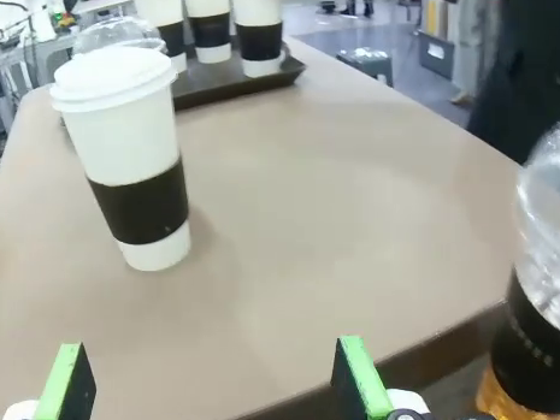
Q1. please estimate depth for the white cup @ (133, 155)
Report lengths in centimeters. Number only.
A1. 28.0

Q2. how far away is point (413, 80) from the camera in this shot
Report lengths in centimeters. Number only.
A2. 316.7

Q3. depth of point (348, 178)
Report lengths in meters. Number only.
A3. 0.446

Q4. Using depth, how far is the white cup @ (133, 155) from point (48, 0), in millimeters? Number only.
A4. 2488

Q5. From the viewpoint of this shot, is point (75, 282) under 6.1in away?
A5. no

